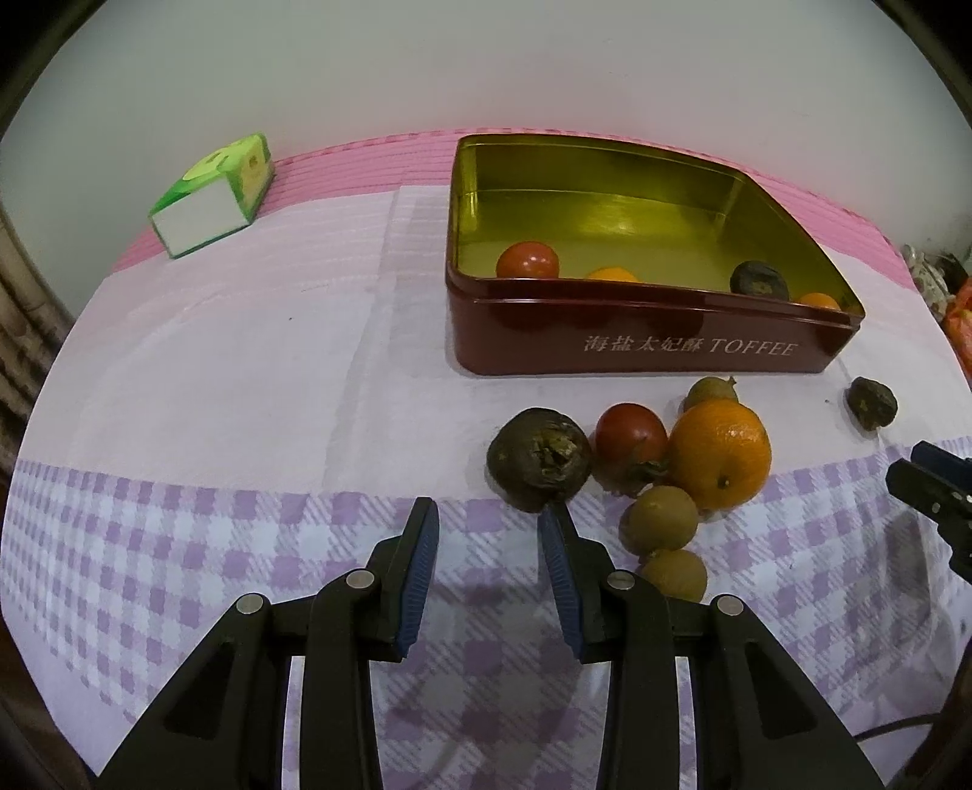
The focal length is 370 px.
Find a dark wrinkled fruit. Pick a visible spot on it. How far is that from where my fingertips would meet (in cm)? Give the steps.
Where the fingertips would meet: pixel (485, 507), depth ~ 13.1 cm
Dark wrinkled fruit: pixel (538, 456), depth ~ 11.9 cm
Ahead = object depth - fingertip depth = 11.9 - 13.1 = -1.2 cm
Right of the fingertips ~ 1.7 cm
Down from the fingertips ~ -2.0 cm
Straight-line distance = sqrt(ahead**2 + right**2 + down**2) = sqrt((-1.2)**2 + 1.7**2 + (-2.0)**2) = 2.9 cm
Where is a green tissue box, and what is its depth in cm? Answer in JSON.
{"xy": [217, 199], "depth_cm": 21.8}
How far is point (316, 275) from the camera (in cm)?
20.3
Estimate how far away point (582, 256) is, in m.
0.21
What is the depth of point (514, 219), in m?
0.23
